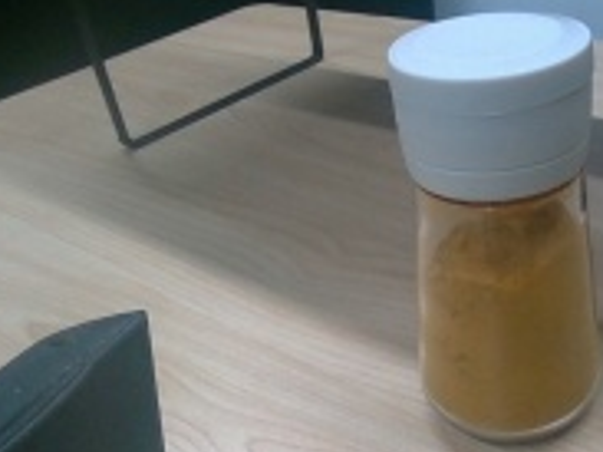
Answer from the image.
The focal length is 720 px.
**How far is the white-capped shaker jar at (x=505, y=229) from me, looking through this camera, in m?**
approximately 0.223 metres

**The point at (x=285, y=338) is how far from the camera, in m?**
approximately 0.357 metres

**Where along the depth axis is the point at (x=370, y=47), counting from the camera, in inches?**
approximately 29.0 inches

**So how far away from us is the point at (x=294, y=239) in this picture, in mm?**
approximately 437 millimetres

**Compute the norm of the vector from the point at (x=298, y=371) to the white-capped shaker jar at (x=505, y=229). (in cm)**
approximately 14.5 centimetres

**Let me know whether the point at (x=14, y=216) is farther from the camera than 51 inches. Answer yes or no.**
no

